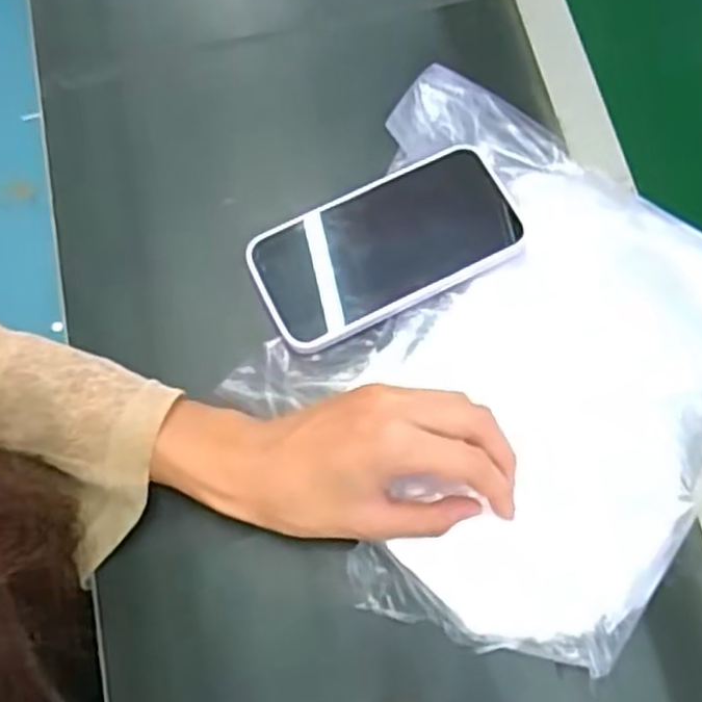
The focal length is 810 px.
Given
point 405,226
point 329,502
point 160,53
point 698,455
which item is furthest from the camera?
point 160,53

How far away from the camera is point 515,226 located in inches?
17.87

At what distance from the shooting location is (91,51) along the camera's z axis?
509mm

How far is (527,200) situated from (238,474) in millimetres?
226

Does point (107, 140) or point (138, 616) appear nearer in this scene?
point (138, 616)

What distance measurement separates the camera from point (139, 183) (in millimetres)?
542

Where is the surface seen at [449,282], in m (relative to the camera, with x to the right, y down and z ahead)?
(0.056, -0.039, 0.455)

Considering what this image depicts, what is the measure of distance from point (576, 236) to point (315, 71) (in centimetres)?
21.2

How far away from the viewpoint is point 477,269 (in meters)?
0.458

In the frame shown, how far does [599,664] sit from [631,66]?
1.380 feet

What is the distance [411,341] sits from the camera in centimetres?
44.5

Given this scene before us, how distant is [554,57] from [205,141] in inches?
9.15

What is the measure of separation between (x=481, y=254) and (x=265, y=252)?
121 millimetres

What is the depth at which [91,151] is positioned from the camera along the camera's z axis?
524mm

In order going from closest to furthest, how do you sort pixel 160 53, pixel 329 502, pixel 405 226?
pixel 329 502 → pixel 405 226 → pixel 160 53

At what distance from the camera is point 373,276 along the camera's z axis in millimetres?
448

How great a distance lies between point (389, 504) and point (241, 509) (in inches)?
2.75

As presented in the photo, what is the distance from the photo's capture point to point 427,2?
0.526m

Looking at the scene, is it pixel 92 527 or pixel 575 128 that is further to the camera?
pixel 575 128

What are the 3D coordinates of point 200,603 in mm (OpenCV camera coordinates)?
(-76, 127, 415)

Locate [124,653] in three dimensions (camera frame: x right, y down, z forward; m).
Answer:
(-0.110, 0.147, 0.404)

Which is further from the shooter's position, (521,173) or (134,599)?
(521,173)

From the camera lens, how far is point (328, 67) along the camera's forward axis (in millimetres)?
537
